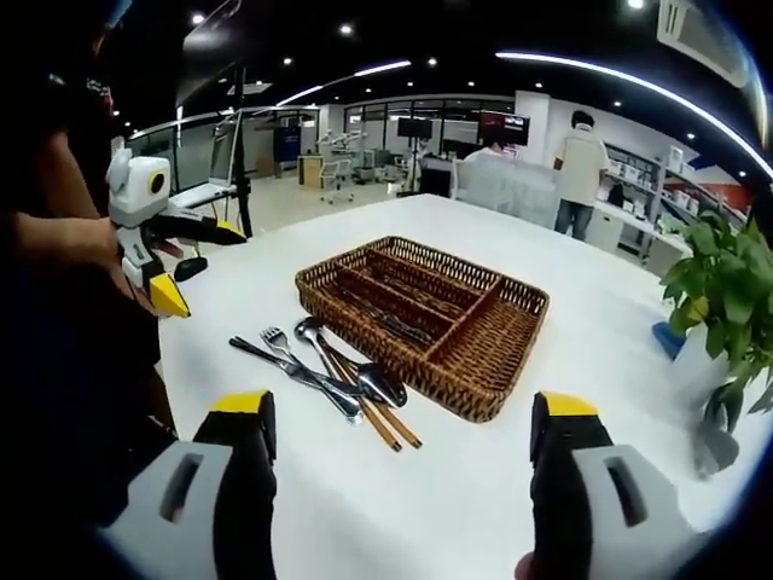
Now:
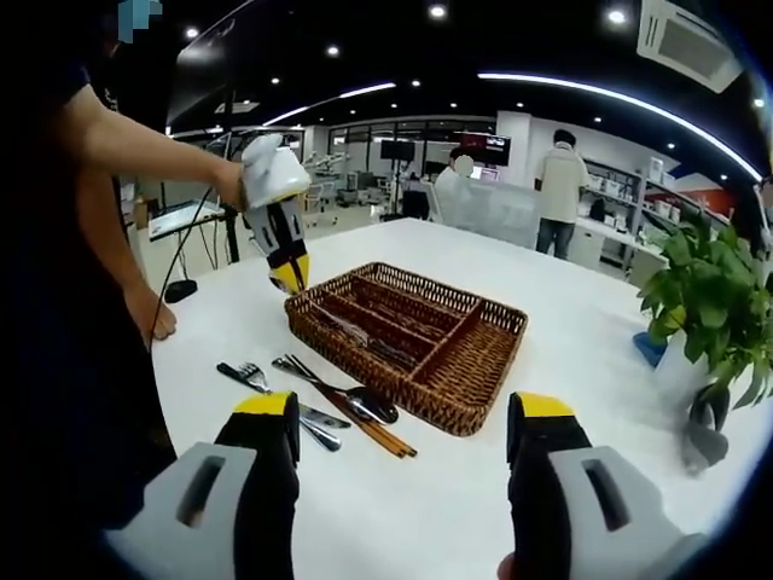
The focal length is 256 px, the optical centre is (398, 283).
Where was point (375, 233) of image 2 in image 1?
[391, 208]
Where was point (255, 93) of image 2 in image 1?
[266, 74]
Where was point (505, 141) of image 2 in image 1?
[524, 121]
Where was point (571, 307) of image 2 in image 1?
[592, 290]
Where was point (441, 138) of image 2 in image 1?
[459, 117]
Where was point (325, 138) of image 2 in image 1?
[341, 116]
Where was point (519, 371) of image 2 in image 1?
[540, 354]
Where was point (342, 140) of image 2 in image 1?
[358, 118]
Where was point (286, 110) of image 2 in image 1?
[300, 90]
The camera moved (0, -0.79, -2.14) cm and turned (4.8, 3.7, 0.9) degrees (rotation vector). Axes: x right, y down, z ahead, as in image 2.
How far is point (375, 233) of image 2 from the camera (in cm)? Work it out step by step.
In image 1: (391, 208)
Lens distortion: small
Without the rotation = (391, 208) rotated by (-4.8, -3.7, -0.9) degrees = (374, 231)
Parallax in y = 231 - 233 = -2 px, too small to triangulate
Depth: about 101.4 cm
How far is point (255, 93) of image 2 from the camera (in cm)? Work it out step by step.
In image 1: (266, 74)
Lens distortion: too large to triangulate
Depth: about 359.4 cm
